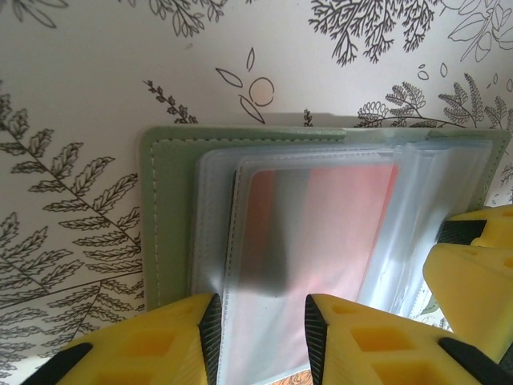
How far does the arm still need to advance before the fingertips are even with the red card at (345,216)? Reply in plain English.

Along where the gripper points, the separation between its tips and the red card at (345,216) is 2.5 centimetres.

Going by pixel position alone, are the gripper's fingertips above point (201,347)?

Yes.

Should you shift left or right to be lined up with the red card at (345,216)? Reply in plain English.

The side of the gripper that the red card at (345,216) is on is the right.

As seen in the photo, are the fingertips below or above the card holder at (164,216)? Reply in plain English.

In the photo, the fingertips are below the card holder at (164,216).

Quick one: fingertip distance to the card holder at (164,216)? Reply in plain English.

The card holder at (164,216) is located 4.1 centimetres from the end effector's fingertips.

